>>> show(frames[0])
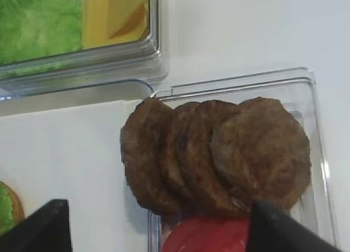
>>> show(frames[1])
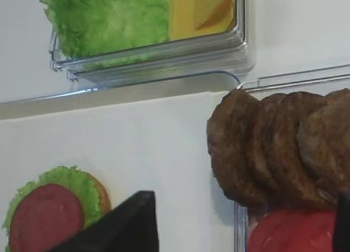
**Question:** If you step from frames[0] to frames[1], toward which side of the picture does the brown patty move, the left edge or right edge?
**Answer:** right edge

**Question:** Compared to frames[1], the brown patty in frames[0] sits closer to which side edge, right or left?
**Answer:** left

